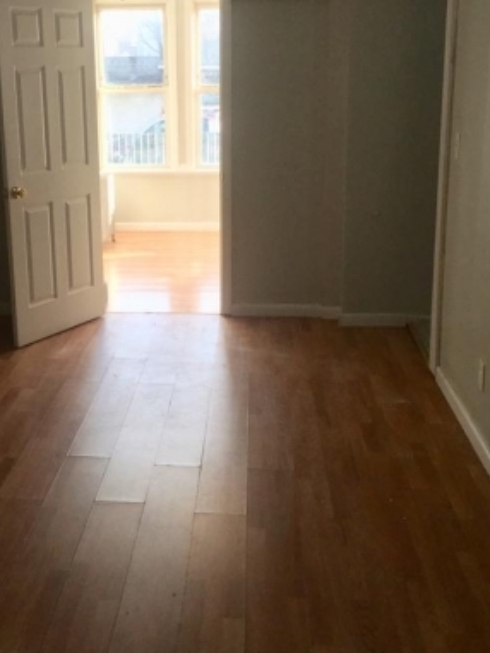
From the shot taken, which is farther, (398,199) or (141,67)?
(141,67)

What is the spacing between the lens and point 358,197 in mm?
4986

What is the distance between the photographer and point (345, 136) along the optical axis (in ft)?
16.2

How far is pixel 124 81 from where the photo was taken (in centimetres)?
805

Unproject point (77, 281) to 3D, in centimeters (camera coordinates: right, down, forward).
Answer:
(-105, -28, 508)

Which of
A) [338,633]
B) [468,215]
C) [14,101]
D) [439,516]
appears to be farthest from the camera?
[14,101]

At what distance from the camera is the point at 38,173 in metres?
4.61

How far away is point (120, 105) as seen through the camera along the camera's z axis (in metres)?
8.14

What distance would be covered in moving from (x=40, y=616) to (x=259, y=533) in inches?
31.8

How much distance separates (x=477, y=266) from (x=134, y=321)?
2.44 meters

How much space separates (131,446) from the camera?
11.6 ft

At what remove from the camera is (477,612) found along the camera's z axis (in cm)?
250

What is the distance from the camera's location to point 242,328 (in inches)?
202

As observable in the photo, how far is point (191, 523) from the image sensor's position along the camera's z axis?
116 inches

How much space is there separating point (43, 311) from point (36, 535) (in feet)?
7.27

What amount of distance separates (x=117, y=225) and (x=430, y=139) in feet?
13.6

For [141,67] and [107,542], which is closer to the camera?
[107,542]

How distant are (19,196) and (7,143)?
1.00 ft

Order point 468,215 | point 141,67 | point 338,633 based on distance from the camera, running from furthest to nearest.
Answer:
point 141,67 → point 468,215 → point 338,633

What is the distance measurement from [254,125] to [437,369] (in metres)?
1.88

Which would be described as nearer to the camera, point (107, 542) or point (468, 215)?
point (107, 542)

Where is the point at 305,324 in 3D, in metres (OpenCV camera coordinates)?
(0.38, -0.01, 5.22)

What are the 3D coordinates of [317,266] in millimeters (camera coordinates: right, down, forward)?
(464, -387, 5283)
